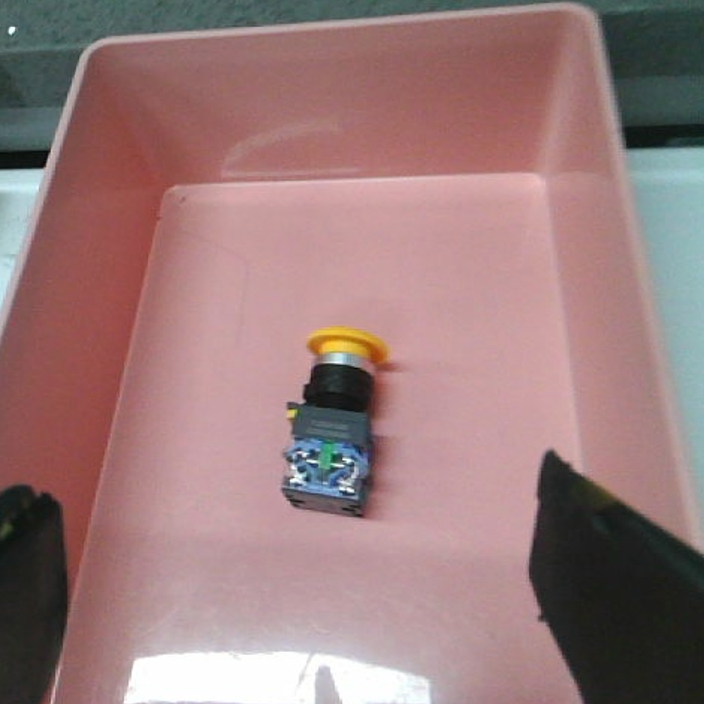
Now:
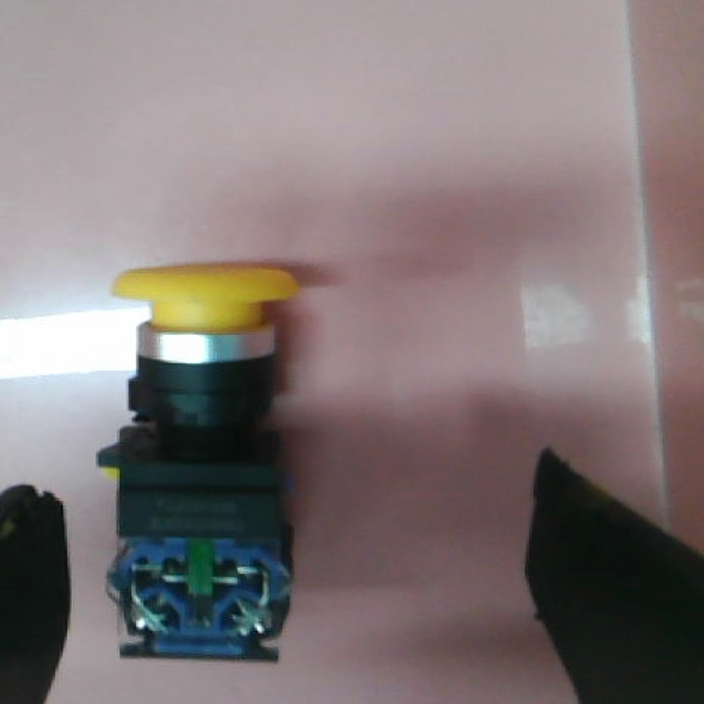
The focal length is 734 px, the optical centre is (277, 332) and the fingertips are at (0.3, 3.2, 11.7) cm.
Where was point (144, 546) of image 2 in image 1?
[301, 442]
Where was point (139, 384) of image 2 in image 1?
[309, 383]
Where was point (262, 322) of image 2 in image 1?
[371, 361]
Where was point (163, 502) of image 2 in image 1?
[314, 422]
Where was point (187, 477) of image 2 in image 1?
[326, 414]
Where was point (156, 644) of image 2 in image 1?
[299, 488]
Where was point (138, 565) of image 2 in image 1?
[296, 451]
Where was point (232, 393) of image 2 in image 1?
[352, 379]
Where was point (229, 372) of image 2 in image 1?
[352, 370]
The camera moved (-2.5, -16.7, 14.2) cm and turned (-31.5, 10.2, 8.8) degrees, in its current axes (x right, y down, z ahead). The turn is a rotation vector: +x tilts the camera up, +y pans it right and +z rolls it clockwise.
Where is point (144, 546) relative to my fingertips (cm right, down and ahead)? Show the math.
Match in image 1: (301, 442)
Lens distortion: small
Corrected for the turn = (301, 442) rotated by (31.5, -10.2, -8.8) degrees = (148, 26)
Disparity in y = 26 - 546 = -520 px
Pixels from centre = 26 - 332 = -306 px
Depth = (focal length · move down - pixels from centre · move ahead) / disparity = (734 · (-16.7) - (-306) · 14.2) / (-520) = (-12257.8 - (-4345.2)) / (-520) = -7912.6 / (-520) = 15.2 cm
Right of the camera = (x - centre x) · depth / focal length = (144 - 277) · 15.2 / 734 = -2.8 cm
Down from the camera = (y - centre y) · depth / focal length = (546 - 332) · 15.2 / 734 = 4.4 cm
From the fingertips = (right, down, depth) - fingertips = (-2.8, 4.4, 15.2) - (0.3, 3.2, 11.7) = (-3.1, 1.2, 3.5) cm
Would the fingertips close on that exact spot? no
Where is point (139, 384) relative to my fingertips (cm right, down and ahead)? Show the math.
Match in image 1: (309, 383)
Lens distortion: small
Corrected for the turn = (309, 383) rotated by (31.5, -10.2, -8.8) degrees = (144, -47)
Disparity in y = -47 - 384 = -431 px
Pixels from centre = -47 - 332 = -379 px
Depth = (focal length · move down - pixels from centre · move ahead) / disparity = (734 · (-16.7) - (-379) · 14.2) / (-431) = (-12257.8 - (-5381.8)) / (-431) = -6876 / (-431) = 16.0 cm
Right of the camera = (x - centre x) · depth / focal length = (139 - 277) · 16.0 / 734 = -3.0 cm
Down from the camera = (y - centre y) · depth / focal length = (384 - 332) · 16.0 / 734 = 1.1 cm
From the fingertips = (right, down, depth) - fingertips = (-3.0, 1.1, 16.0) - (0.3, 3.2, 11.7) = (-3.3, -2.1, 4.3) cm
Would the fingertips close on that exact spot? no
